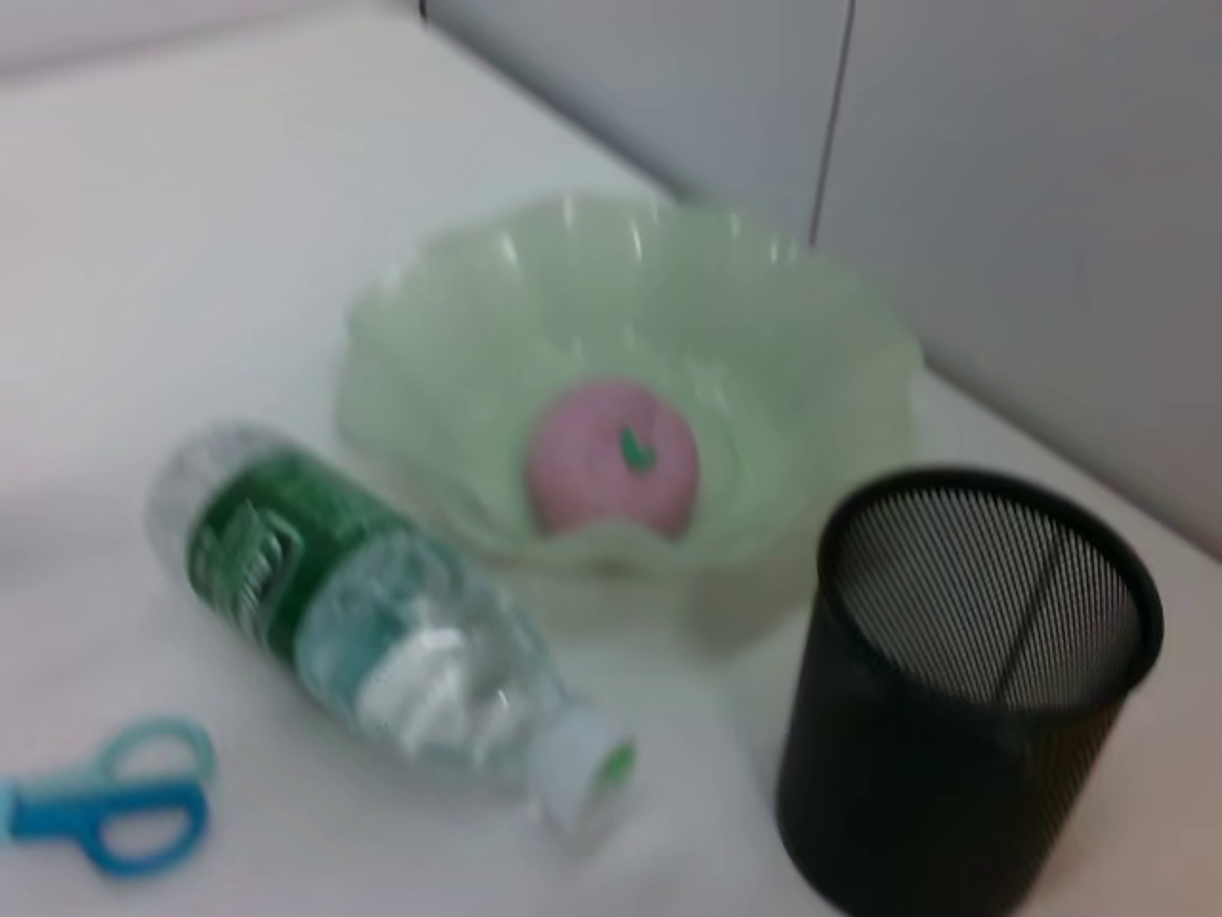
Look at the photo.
Please work out how wide the fruit plate is. Tell me briefly. Around 0.210 m across.
Please work out how wide the bottle is. Tell me briefly. Around 0.059 m across.
what depth is the cap at column 583, row 755 at
Answer in a sentence. It's roughly 0.317 m from the lens.
Which one is closer to the lens, the fruit plate or the bottle, in this image? Tell me briefly. Closer: the bottle
How far is it from the cap at column 583, row 755 over to the fruit plate at column 787, row 367? Tell me briefly. ~0.220 m
